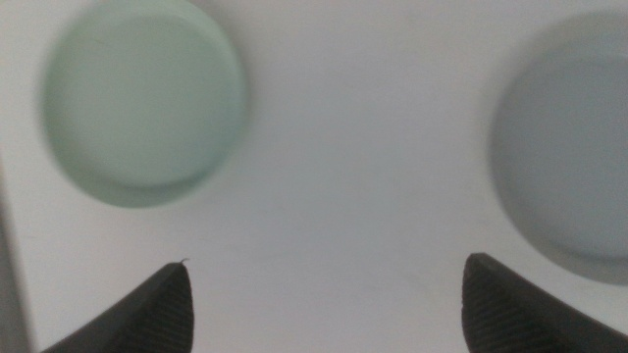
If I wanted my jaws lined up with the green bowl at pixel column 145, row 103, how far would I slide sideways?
0.153 m left

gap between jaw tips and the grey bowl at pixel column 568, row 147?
0.307 m

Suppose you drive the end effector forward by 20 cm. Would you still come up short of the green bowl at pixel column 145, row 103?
yes

